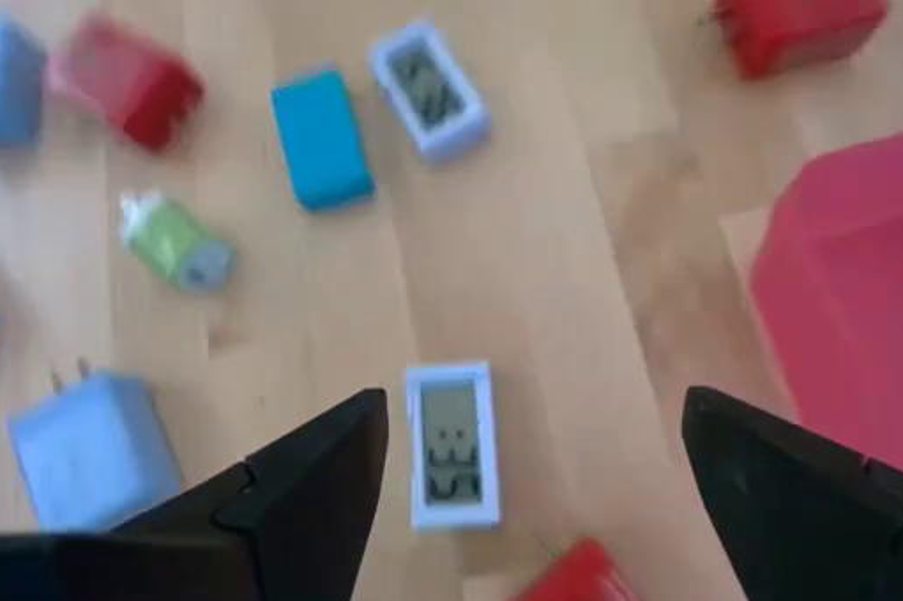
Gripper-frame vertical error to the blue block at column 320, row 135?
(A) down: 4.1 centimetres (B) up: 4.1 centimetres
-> (B) up: 4.1 centimetres
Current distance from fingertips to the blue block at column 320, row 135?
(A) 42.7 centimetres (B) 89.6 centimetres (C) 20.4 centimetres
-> (C) 20.4 centimetres
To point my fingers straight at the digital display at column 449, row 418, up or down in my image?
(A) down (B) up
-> (A) down
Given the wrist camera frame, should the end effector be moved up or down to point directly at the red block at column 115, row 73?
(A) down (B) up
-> (B) up
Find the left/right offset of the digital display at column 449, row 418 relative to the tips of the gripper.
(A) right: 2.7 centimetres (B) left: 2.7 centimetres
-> (B) left: 2.7 centimetres
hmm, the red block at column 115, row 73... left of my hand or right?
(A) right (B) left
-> (B) left
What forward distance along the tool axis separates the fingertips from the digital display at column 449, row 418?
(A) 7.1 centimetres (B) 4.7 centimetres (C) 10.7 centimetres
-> (C) 10.7 centimetres
